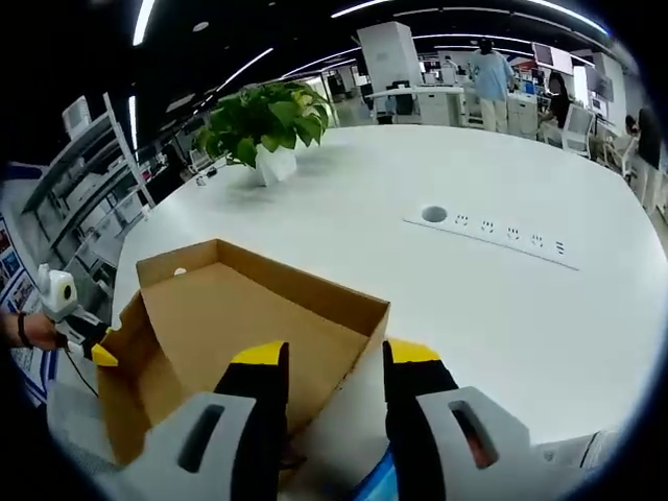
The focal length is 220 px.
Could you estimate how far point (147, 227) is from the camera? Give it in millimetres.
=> 837 millimetres.
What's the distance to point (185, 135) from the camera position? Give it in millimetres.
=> 4577 millimetres.
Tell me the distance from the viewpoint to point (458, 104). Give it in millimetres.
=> 2130 millimetres.
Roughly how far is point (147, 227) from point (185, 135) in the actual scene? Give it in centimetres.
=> 584.1 centimetres.
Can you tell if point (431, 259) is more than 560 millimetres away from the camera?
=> Nope.
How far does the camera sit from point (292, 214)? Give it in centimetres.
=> 42.7 centimetres.
